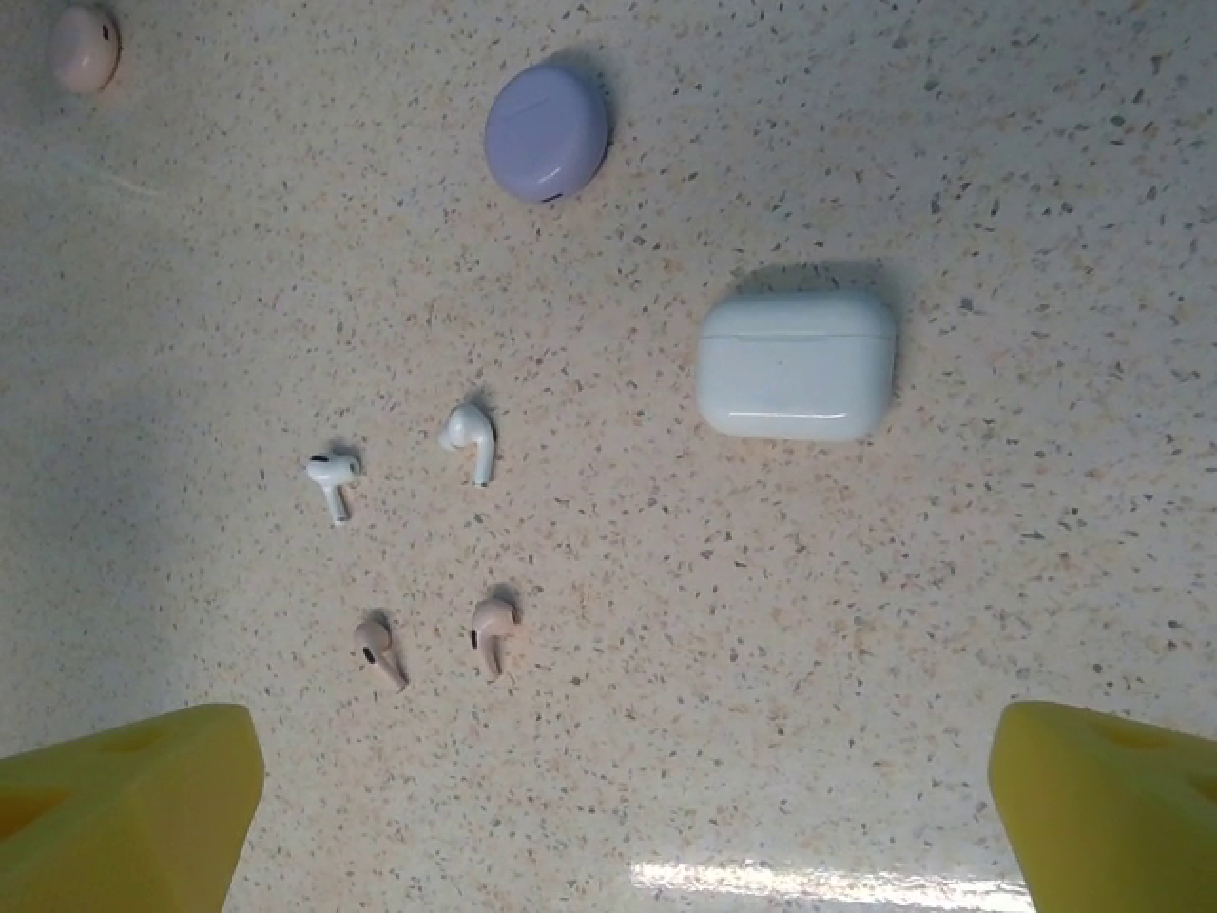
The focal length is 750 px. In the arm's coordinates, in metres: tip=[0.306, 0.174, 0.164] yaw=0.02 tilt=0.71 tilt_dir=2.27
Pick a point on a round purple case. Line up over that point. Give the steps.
Round purple case: at (546, 130)
Going straight down, the gripper lands at: (861, 607)
Gap right in the picture ≈ -0.098 m
Gap up in the picture ≈ 0.166 m
Picture right, in the arm's axes = (cos(yaw), sin(yaw)) = (cos(0.02), sin(0.02)) = (1.000, 0.020)
Picture up, in the arm's axes = (-sin(yaw), cos(yaw)) = (-0.020, 1.000)
Move = gap right * picture right + gap up * picture up = -0.098 * (1.000, 0.020) + 0.166 * (-0.020, 1.000) = (-0.101, 0.164) m
New position = tip + move = (0.306, 0.174) + (-0.101, 0.164) = (0.205, 0.338) m
Distance to move = sqrt((-0.101)^2 + 0.164^2) = 0.193 m
Already lined up (within 0.02 m)? 0.193 >= 0.02, so no
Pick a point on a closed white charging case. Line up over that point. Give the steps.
Closed white charging case: at (795, 366)
Going straight down, the gripper lands at: (861, 607)
Gap right in the picture ≈ -0.012 m
Gap up in the picture ≈ 0.071 m
Picture right, in the arm's axes = (cos(yaw), sin(yaw)) = (cos(0.02), sin(0.02)) = (1.000, 0.020)
Picture up, in the arm's axes = (-sin(yaw), cos(yaw)) = (-0.020, 1.000)
Move = gap right * picture right + gap up * picture up = -0.012 * (1.000, 0.020) + 0.071 * (-0.020, 1.000) = (-0.013, 0.071) m
New position = tip + move = (0.306, 0.174) + (-0.013, 0.071) = (0.293, 0.245) m
Distance to move = sqrt((-0.013)^2 + 0.071^2) = 0.072 m
Already lined up (within 0.02 m)? 0.072 >= 0.02, so no
